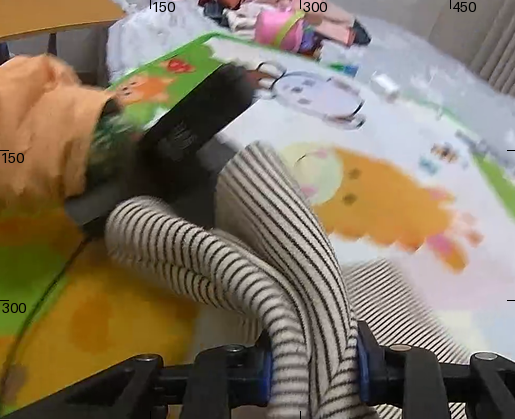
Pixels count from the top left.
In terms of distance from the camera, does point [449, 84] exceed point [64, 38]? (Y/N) N.
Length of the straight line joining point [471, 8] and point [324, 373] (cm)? 252.4
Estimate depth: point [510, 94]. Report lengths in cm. 192.3
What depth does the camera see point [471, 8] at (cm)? 189.3
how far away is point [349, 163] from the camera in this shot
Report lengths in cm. 53.2
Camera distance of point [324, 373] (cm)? 10.2
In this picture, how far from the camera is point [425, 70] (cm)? 114.0
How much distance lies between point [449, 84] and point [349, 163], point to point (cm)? 82.0
